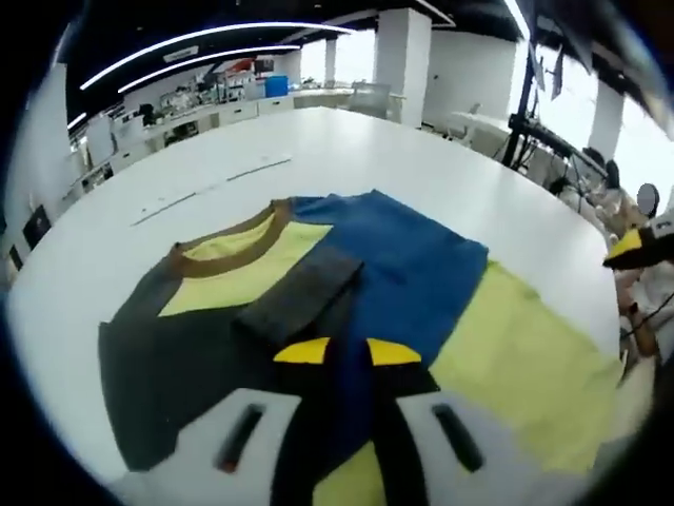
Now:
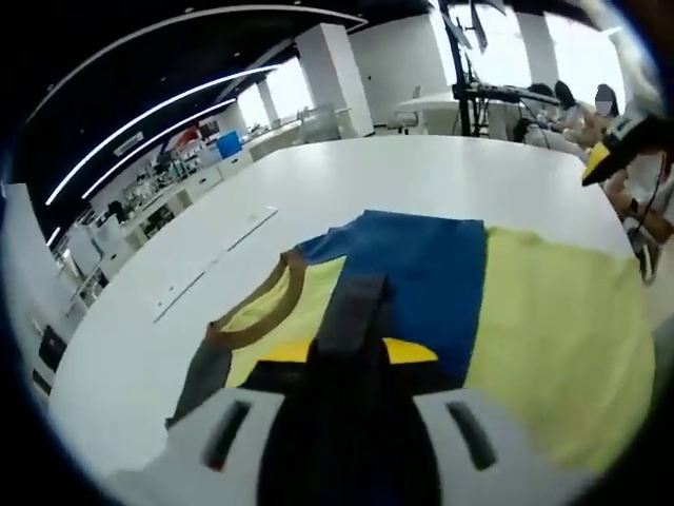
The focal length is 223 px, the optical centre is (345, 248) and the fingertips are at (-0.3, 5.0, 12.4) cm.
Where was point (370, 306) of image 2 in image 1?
[331, 289]
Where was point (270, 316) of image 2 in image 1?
[233, 257]
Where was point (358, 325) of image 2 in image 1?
[310, 305]
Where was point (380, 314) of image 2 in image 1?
[337, 303]
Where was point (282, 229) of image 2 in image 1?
[287, 177]
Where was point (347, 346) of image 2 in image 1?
[288, 322]
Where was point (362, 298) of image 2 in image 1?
[327, 278]
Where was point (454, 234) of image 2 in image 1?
[454, 251]
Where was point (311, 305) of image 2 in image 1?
[275, 261]
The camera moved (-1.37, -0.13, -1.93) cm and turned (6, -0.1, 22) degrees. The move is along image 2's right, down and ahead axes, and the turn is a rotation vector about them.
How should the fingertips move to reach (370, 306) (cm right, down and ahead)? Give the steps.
Same point in image 1: (331, 289)
Lens distortion: small
Without the rotation = (331, 289) rotated by (-6, 0.1, -22) degrees = (352, 315)
Parallax in x = 352 − 370 = -18 px
Pixels from centre = 352 − 345 = 7 px
Depth = (focal length × move right − pixels from centre × move ahead) / parallax = (223 × (-1.37) − 7 × (-1.93)) / (-18) = (-305.51 − (-13.51)) / (-18) = -292 / (-18) = 16.2 cm
Right of the camera = (x − centre x) × depth / focal length = (370 − 345) × 16.2 / 223 = 1.8 cm
Down from the camera = (y − centre y) × depth / focal length = (306 − 248) × 16.2 / 223 = 4.2 cm
From the fingertips = (right, down, depth) − fingertips = (1.8, 4.2, 16.2) − (-0.3, 5.0, 12.4) = (2.1, -0.8, 3.8) cm
Is that point where the fingertips would close? no
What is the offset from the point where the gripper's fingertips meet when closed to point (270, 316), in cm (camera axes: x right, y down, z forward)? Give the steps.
Same point in image 1: (233, 257)
Lens distortion: too large to triangulate
Estimated depth ≈ 19.2 cm
Right of the camera ≈ -7.1 cm
Down from the camera ≈ 6.4 cm
From the fingertips = (right, down, depth) − fingertips = (-7.1, 6.4, 19.2) − (-0.3, 5.0, 12.4) = (-6.8, 1.4, 6.8) cm
Is that point where the fingertips would close? no
